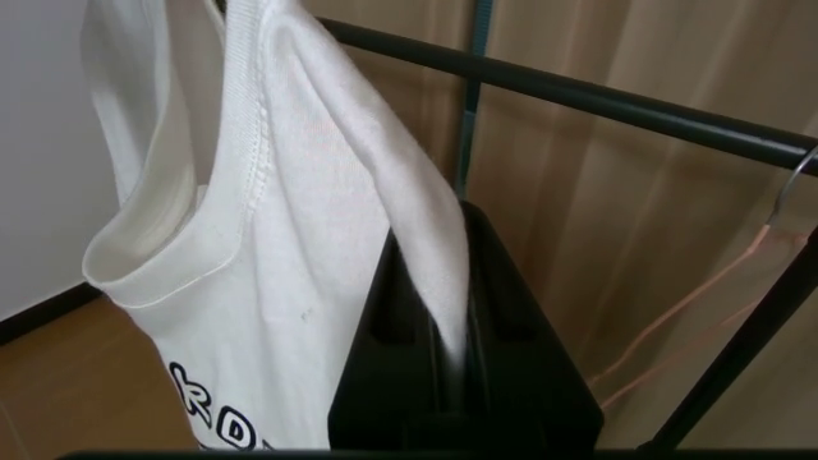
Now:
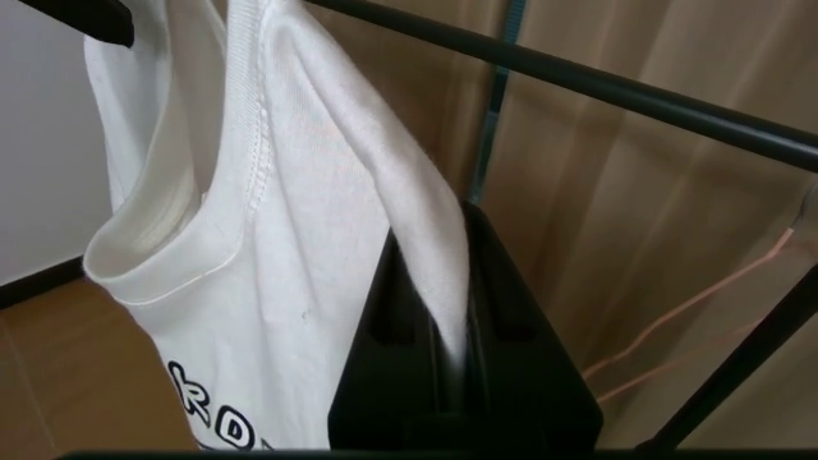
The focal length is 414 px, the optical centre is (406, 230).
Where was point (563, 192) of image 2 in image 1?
[544, 193]
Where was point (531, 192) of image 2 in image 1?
[513, 195]
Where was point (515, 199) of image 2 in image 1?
[498, 203]
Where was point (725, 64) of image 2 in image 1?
[691, 58]
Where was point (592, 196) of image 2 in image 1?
[574, 195]
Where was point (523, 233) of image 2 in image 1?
[509, 235]
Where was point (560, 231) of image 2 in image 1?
[545, 232]
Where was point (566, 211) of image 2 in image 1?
[550, 211]
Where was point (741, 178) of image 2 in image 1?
[718, 168]
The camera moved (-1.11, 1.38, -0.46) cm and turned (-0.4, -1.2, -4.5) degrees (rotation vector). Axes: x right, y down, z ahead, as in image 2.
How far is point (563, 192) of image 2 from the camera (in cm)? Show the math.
In image 1: (544, 193)
Lens distortion: small
With the camera's turn undone = (544, 193) rotated by (0.4, 1.2, 4.5) degrees = (556, 201)
Disparity in y = 201 − 192 = 9 px, too small to triangulate
Estimated depth ≈ 62.8 cm
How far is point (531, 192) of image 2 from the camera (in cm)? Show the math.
In image 1: (513, 195)
Lens distortion: small
With the camera's turn undone = (513, 195) rotated by (0.4, 1.2, 4.5) degrees = (525, 201)
Disparity in y = 201 − 192 = 9 px, too small to triangulate
Estimated depth ≈ 66.5 cm
